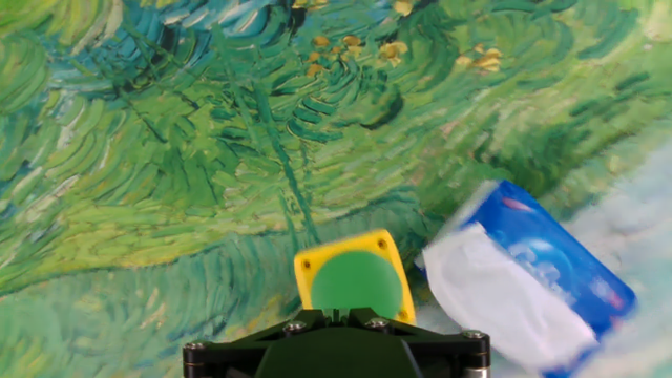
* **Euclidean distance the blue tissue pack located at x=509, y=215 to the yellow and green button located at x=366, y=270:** 4.5 in.
